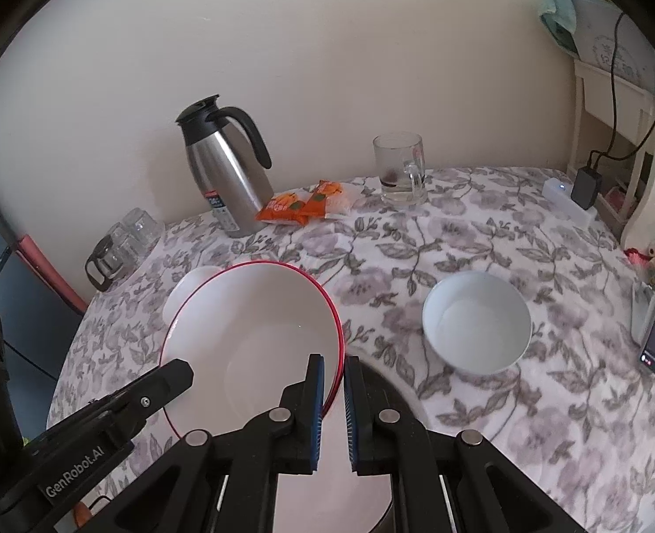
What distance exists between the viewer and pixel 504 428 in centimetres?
18.7

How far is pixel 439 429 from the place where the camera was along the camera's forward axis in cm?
21.1

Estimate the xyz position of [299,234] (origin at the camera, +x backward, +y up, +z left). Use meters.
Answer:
(-0.469, 0.057, 0.049)

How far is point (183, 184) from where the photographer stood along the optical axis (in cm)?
62.3

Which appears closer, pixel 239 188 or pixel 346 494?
pixel 346 494

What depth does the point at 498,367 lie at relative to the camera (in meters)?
0.20

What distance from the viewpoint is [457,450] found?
0.193 feet

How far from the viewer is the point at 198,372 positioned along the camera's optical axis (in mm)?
155

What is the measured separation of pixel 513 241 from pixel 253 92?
54.4cm

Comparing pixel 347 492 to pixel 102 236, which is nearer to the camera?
pixel 347 492

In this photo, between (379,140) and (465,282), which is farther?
(379,140)

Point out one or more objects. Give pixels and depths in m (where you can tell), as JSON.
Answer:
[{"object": "glass mug", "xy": [399, 169]}, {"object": "round white bowl", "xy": [477, 329], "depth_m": 0.251}]

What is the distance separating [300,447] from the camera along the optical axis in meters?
0.06

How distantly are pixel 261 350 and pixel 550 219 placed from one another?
1.568 feet

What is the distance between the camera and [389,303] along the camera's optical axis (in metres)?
0.33

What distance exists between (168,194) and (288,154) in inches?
14.61

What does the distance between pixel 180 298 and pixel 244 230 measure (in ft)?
0.61

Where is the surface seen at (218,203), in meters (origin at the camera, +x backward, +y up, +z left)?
(-0.463, 0.118, 0.200)
